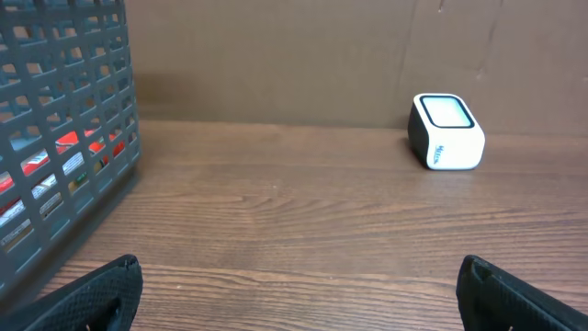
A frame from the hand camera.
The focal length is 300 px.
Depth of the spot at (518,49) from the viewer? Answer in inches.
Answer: 20.8 in.
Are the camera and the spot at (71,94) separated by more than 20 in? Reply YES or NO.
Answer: NO.
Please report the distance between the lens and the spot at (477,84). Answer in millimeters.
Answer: 562 mm.
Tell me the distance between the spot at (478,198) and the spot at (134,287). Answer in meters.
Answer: 0.443 m.
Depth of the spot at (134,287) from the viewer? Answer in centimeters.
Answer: 9.1 cm.
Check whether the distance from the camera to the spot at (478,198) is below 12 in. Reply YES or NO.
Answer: NO.
